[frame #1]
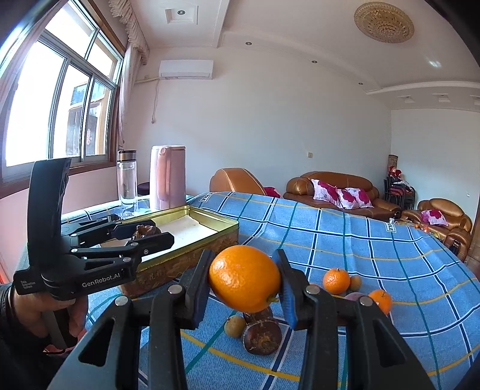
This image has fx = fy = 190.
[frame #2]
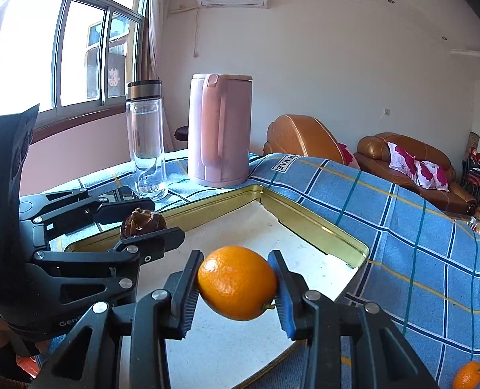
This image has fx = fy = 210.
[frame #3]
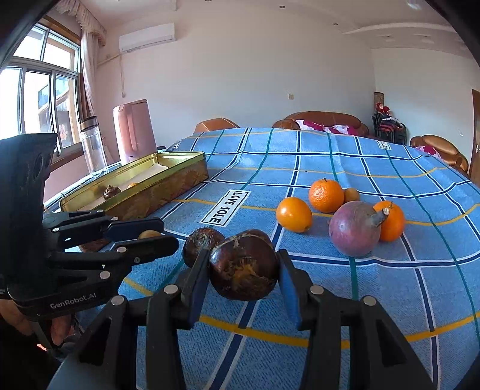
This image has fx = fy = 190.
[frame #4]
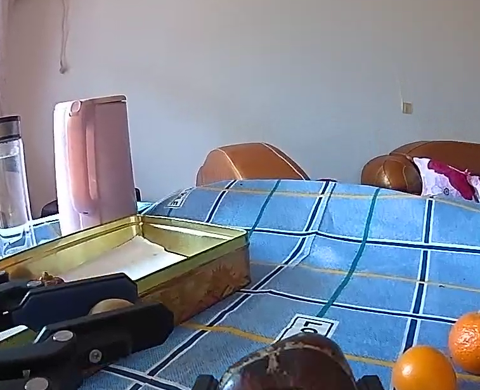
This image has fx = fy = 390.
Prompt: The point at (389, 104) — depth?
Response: 2.83 m

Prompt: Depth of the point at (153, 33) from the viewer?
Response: 2.50 m

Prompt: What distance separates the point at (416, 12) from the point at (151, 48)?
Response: 2.06 m

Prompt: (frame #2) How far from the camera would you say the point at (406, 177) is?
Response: 1.65 m

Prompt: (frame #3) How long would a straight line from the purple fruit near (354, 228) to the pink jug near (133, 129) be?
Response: 0.58 m

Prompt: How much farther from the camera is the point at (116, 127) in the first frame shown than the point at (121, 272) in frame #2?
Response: 1.68 m

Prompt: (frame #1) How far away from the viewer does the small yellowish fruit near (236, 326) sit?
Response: 0.17 m

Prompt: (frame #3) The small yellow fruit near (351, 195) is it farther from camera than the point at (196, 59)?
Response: No

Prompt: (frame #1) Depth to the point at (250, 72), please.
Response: 2.31 m

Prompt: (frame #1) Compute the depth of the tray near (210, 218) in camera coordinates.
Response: 0.47 m

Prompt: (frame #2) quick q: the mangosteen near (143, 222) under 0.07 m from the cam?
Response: No

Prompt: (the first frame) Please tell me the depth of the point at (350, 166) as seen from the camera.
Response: 3.09 m

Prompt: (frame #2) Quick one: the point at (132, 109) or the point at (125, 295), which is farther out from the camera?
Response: The point at (132, 109)

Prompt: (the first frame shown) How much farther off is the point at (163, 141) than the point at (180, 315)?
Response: 2.30 m

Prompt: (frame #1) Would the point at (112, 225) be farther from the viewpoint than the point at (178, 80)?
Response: No

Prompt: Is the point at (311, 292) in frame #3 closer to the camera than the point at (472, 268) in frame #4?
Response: Yes

